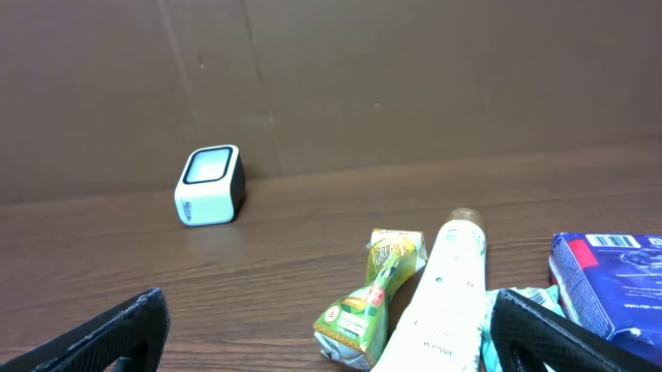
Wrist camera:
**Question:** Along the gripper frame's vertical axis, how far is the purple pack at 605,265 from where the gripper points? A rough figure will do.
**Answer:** Down: 9 centimeters

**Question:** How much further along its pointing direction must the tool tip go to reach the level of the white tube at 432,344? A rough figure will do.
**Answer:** 11 centimeters

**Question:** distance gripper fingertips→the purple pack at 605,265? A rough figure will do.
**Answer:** 27 centimeters

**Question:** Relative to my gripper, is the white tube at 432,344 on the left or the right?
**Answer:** Right

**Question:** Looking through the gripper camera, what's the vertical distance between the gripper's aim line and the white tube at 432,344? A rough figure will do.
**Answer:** Down: 14 centimeters

